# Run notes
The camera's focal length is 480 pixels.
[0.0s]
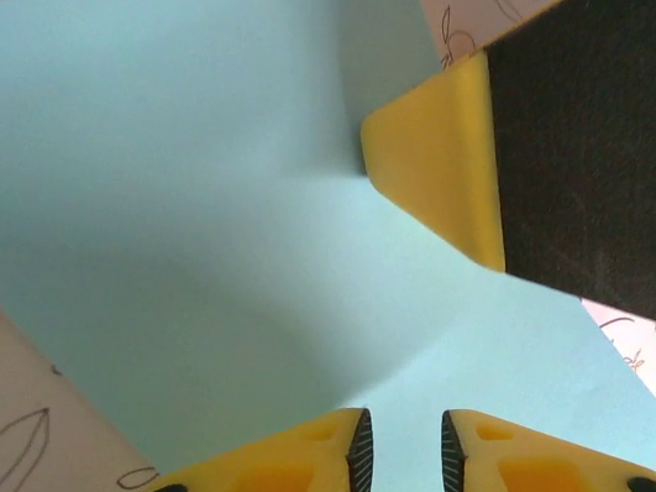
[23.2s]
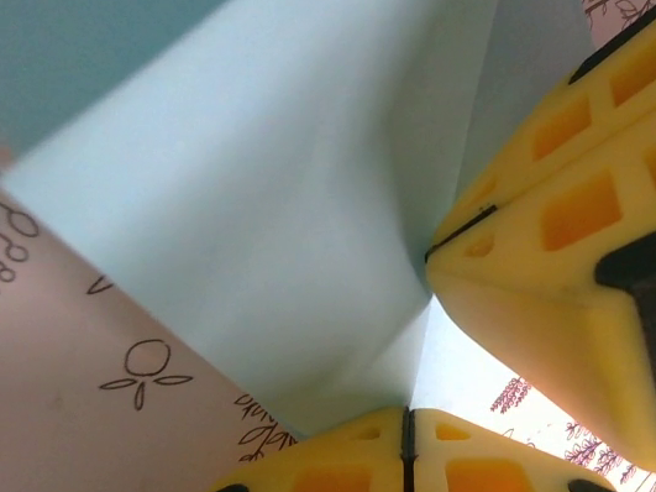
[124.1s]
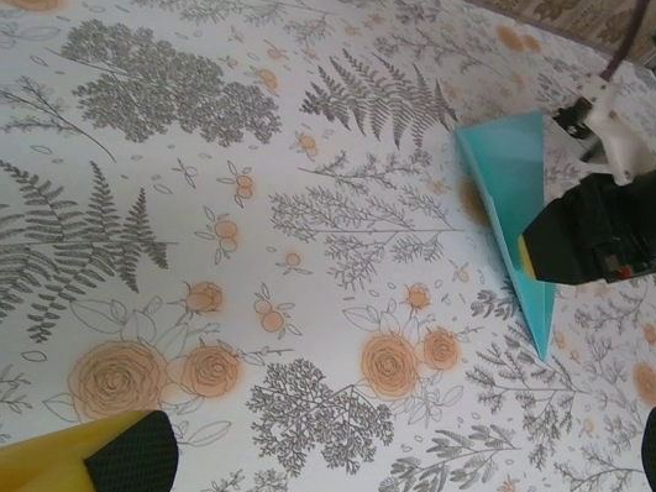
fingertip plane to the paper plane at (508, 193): 310 millimeters
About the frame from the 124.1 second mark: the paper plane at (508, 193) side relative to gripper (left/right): Right
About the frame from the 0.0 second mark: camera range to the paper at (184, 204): 84 millimeters
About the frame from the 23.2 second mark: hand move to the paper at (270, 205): Left: 20 millimeters, then up: 48 millimeters, then back: 3 millimeters
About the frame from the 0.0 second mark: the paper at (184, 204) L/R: Left
